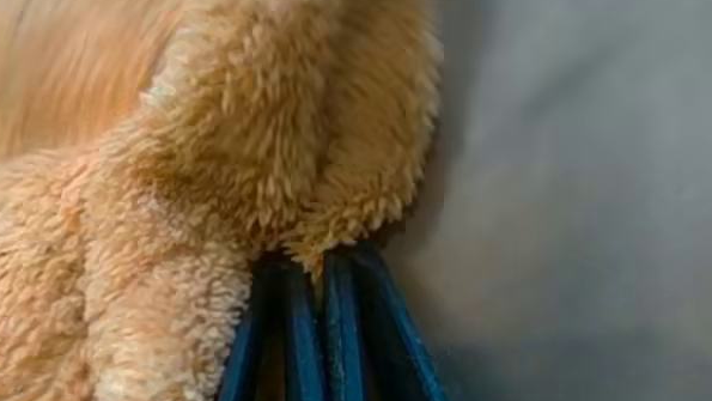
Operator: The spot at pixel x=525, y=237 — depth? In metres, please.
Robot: 0.126
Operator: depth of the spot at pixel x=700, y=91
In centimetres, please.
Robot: 11.6
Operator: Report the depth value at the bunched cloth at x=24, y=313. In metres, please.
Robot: 0.143
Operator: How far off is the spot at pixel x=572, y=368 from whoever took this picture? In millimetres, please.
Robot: 123
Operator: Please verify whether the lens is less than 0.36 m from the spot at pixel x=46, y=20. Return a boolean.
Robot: True
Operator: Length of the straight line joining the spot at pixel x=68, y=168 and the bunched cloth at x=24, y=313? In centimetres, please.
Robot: 3.0
